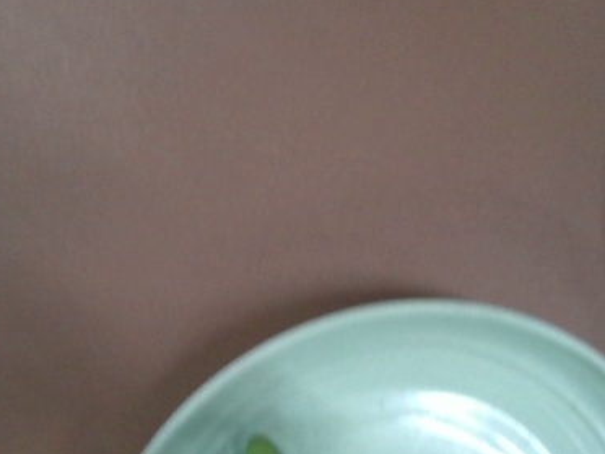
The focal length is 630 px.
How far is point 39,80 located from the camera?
0.660ft

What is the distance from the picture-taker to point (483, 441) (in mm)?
204

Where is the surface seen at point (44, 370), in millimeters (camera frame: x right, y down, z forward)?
(-80, 45, 195)

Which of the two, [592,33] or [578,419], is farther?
[592,33]

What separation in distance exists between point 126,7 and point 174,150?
0.153 feet

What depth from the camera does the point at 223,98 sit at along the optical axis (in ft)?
0.679

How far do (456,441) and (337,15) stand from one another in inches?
5.77

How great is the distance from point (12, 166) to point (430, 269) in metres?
0.137

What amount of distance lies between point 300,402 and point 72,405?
0.234 feet

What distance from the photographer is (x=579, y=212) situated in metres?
0.219

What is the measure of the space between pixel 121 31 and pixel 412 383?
0.475ft

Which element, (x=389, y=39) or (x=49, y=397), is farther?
(x=389, y=39)

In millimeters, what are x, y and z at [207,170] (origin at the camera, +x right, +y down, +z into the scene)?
(-30, -18, 205)

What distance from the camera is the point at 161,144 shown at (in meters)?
0.204

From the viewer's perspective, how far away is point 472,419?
0.669ft

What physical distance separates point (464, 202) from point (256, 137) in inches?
2.87

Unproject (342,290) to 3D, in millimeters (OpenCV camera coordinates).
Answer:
(13, 21, 207)

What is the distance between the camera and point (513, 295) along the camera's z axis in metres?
0.214

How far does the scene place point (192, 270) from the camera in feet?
0.663

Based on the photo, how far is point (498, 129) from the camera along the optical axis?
21.7cm

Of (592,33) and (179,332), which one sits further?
(592,33)
